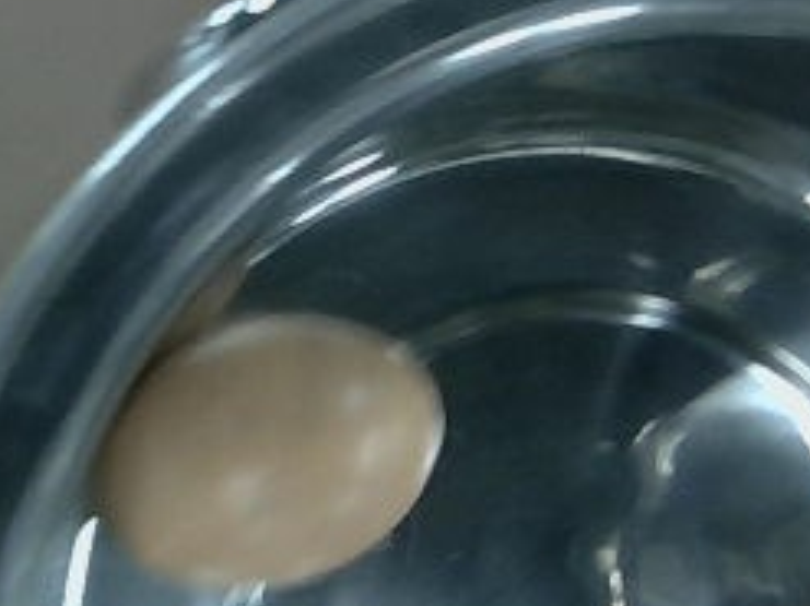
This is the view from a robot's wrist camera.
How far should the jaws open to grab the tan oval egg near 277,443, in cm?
5.2 cm
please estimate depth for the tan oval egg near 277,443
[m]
0.223 m
